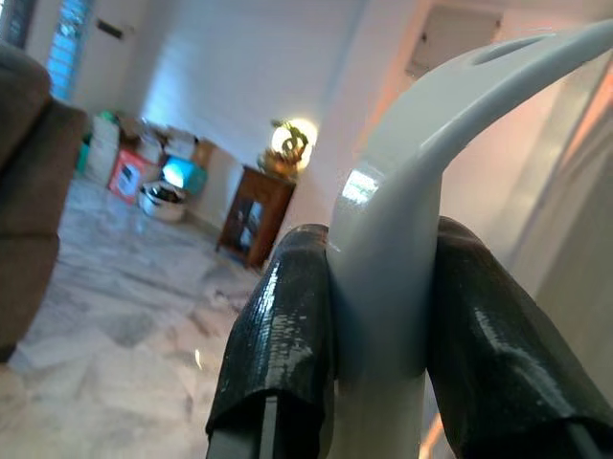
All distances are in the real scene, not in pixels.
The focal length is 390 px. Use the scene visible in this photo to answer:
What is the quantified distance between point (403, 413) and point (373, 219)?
47mm

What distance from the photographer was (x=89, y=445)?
0.990m

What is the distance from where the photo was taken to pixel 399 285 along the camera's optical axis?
6.9 centimetres

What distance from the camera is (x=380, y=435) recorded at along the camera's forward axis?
0.280 ft

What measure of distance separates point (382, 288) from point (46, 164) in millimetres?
1124

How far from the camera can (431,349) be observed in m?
0.070

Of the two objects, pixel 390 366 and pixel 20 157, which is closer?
pixel 390 366

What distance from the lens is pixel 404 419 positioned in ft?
0.278

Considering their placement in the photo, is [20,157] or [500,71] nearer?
[500,71]

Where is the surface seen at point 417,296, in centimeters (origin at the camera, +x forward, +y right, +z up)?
(7.1, 2.1, -1.3)

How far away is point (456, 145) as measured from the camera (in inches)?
2.45

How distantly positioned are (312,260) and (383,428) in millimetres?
42

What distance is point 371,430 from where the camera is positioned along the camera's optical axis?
85 mm

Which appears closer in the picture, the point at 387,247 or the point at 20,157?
the point at 387,247

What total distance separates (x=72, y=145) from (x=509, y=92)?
1142 mm

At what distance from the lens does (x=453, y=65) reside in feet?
0.247

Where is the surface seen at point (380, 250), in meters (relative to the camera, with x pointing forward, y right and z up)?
(0.067, 0.013, -0.004)
